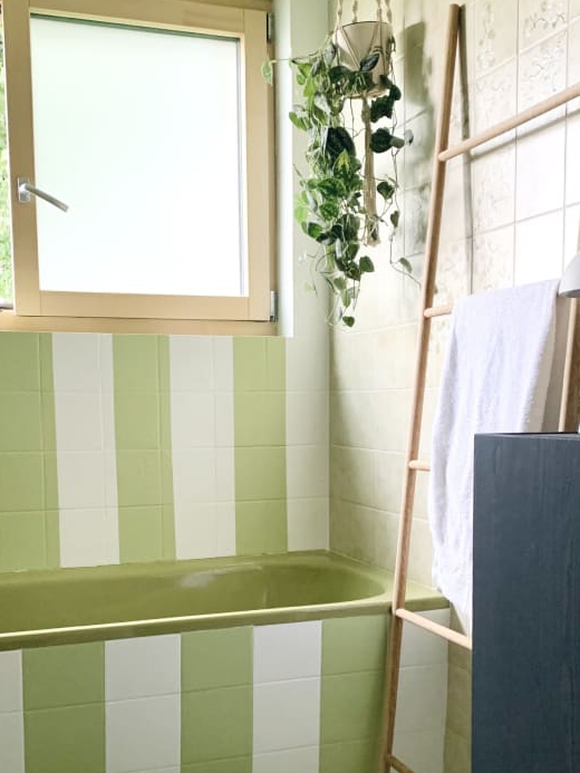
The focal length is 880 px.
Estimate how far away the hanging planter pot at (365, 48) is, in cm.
214.5
